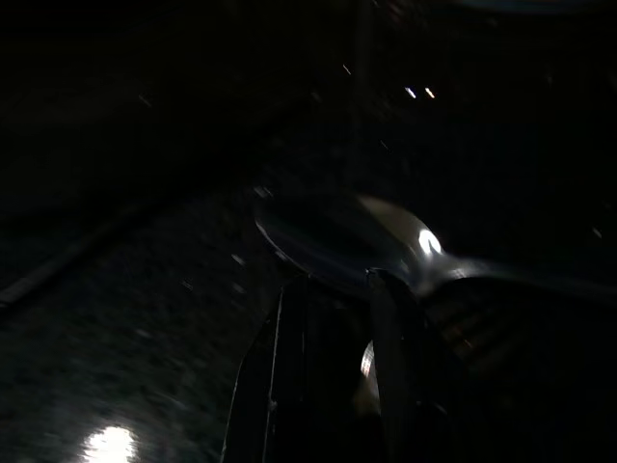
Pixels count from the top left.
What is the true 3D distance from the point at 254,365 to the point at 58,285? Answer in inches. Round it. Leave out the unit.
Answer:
4
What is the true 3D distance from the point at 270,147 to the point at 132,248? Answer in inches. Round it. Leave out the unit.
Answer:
3
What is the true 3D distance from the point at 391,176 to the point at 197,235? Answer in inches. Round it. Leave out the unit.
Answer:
4
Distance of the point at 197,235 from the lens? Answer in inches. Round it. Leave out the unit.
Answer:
7
